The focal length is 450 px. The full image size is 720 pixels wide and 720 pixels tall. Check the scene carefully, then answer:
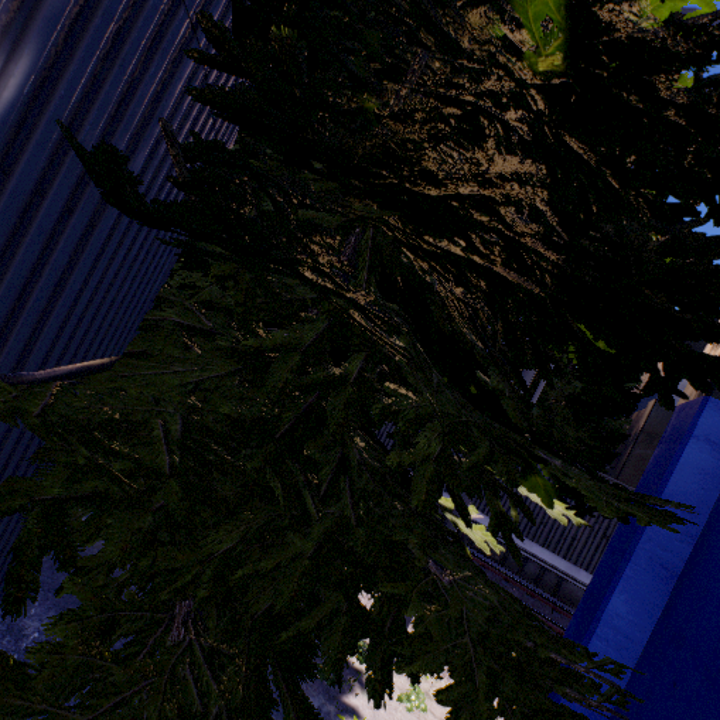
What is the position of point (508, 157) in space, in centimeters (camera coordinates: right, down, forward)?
(58, -78, 179)

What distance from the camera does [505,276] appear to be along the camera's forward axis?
2.45m

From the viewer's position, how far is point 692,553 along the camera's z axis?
4.51 meters

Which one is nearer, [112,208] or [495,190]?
[495,190]

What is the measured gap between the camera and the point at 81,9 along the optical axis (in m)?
1.47

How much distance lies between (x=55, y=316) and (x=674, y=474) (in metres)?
5.66

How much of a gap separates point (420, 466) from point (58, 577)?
471 cm

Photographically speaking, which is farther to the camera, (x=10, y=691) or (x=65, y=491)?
(x=65, y=491)

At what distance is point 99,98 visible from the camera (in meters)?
1.72

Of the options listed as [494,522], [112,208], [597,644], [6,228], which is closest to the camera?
[6,228]

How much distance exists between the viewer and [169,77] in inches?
81.1

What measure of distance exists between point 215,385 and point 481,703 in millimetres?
2607

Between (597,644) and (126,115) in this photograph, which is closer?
(126,115)

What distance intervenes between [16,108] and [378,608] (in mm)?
3131

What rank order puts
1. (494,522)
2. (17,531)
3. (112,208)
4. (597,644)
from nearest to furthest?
1. (112,208)
2. (17,531)
3. (494,522)
4. (597,644)

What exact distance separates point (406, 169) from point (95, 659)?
8.23 ft

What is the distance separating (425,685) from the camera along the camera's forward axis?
6333 millimetres

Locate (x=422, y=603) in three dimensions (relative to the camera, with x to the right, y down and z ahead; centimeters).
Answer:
(35, 137, 245)

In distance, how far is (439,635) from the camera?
2.24 meters

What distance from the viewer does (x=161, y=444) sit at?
223 cm

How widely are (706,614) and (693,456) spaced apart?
65.3 inches

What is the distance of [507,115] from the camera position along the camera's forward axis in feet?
5.44

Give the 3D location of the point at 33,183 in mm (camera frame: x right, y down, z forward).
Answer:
(-1109, -595, 1596)
